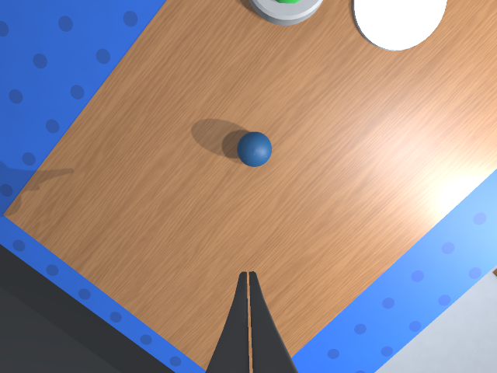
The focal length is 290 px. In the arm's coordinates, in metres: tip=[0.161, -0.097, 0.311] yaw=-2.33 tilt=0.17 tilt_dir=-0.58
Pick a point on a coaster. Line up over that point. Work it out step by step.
Coaster: pixel (397, 21)
Spot straight below the gripper: (250, 177)
Gap right in the picture ≈ 0.164 m
Gap up in the picture ≈ 0.168 m
Picture right, in the arm's axes = (cos(yaw), sin(yaw)) = (cos(-2.33), sin(-2.33)) = (-0.688, -0.725)
Picture up, in the arm's axes = (-sin(yaw), cos(yaw)) = (0.725, -0.688)
Move = gap right × picture right + gap up × picture up = 0.164 × (-0.688, -0.725) + 0.168 × (0.725, -0.688) = (0.009, -0.234) m
New position = tip + move = (0.161, -0.097) + (0.009, -0.234) = (0.170, -0.331) m
Length of the move = √(0.009² + (-0.234)²) = 0.234 m
Lined up to begin with (within 0.02 m)? 0.234 ≥ 0.02, so no
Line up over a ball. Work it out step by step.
Ball: pixel (254, 149)
Spot straight below the gripper: (250, 177)
Gap right in the picture ≈ 0.004 m
Gap up in the picture ≈ 0.036 m
Picture right, in the arm's axes = (cos(yaw), sin(yaw)) = (cos(-2.33), sin(-2.33)) = (-0.688, -0.725)
Picture up, in the arm's axes = (-sin(yaw), cos(yaw)) = (0.725, -0.688)
Move = gap right × picture right + gap up × picture up = 0.004 × (-0.688, -0.725) + 0.036 × (0.725, -0.688) = (0.023, -0.028) m
New position = tip + move = (0.161, -0.097) + (0.023, -0.028) = (0.184, -0.125) m
Length of the move = √(0.023² + (-0.028)²) = 0.036 m
Lined up to begin with (within 0.02 m)? 0.036 ≥ 0.02, so no
